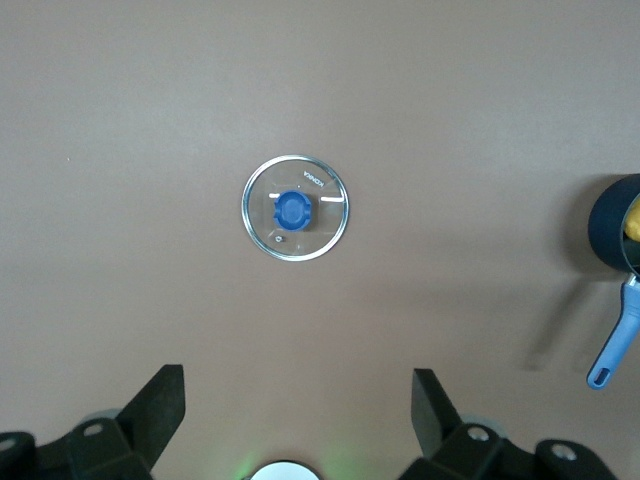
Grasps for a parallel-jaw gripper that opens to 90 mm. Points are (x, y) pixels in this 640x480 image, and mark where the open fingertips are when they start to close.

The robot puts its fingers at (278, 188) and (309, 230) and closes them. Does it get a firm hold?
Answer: Yes

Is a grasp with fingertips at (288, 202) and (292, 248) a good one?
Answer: No

